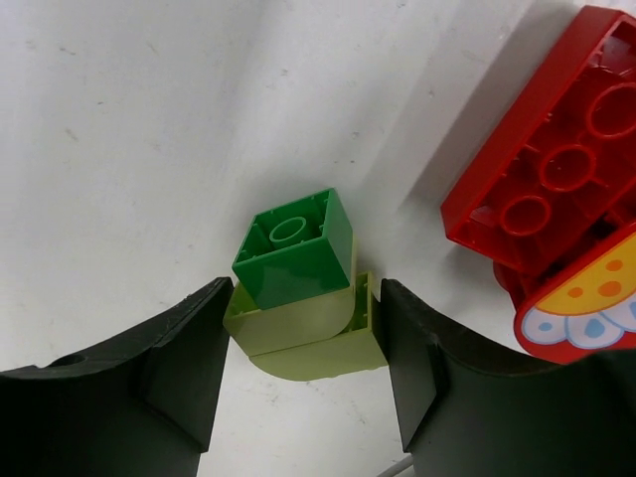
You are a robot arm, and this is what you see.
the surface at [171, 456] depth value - 9.1 cm
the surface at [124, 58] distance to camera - 12.0 cm
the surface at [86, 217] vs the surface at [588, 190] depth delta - 5.7 cm
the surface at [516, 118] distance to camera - 10.3 cm
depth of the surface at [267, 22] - 10.9 cm
